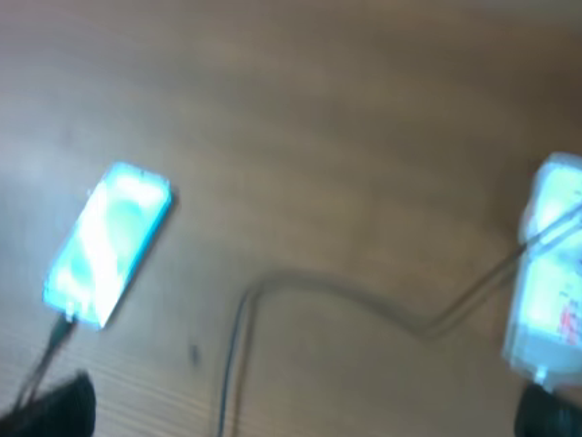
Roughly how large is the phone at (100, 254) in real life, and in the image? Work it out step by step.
Actual size ≈ 15.8 cm
Endpoints: (67, 317), (145, 172)
Size in pixels = √((145 − 67)² + (317 − 172)²) = 165 px
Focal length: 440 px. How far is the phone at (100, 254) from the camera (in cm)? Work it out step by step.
Depth = focal length × actual size ÷ size in pixels = 440 × 15.8 ÷ 165 = 42.1 cm
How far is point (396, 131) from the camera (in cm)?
47.0
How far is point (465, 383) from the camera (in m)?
0.38
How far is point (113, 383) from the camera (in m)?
0.38
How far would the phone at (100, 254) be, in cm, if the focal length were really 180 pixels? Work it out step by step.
Depth = focal length × actual size ÷ size in pixels = 180 × 15.8 ÷ 165 = 17.2 cm
